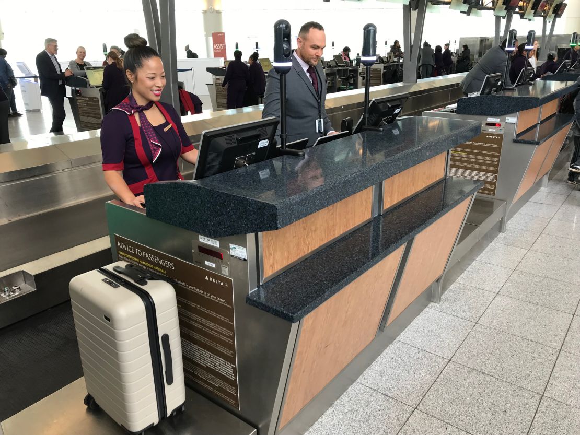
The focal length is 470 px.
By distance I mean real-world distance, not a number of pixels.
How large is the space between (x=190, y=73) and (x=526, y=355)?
41.8 feet

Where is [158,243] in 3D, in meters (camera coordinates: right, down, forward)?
(-0.53, 0.11, 1.90)

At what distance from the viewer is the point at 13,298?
280 cm

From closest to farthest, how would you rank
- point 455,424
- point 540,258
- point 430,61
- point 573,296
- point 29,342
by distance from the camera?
1. point 455,424
2. point 29,342
3. point 573,296
4. point 540,258
5. point 430,61

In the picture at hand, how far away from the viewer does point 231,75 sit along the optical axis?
8523 mm

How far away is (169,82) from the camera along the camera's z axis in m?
4.38

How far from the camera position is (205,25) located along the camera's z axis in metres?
18.5

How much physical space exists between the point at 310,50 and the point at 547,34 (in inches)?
774

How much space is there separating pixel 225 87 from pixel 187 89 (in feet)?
11.3

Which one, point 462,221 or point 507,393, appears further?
point 462,221

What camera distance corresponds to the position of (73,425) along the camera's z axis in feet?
6.07

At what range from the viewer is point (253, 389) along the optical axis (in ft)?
5.85

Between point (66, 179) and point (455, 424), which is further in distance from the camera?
point (66, 179)

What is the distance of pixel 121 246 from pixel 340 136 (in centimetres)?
122

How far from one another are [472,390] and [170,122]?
6.73ft

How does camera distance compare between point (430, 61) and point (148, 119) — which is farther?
point (430, 61)

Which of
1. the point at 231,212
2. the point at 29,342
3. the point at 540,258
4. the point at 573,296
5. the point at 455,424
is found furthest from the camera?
the point at 540,258

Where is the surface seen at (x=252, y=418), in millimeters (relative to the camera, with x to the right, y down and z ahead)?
(-147, 793, 1853)

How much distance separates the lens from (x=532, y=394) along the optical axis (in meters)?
2.39

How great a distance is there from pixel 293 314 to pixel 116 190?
1130 millimetres

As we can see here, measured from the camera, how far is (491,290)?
3484 millimetres

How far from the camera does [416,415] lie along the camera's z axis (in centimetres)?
226

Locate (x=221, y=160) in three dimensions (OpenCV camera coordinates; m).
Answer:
(-0.26, -0.22, 1.78)
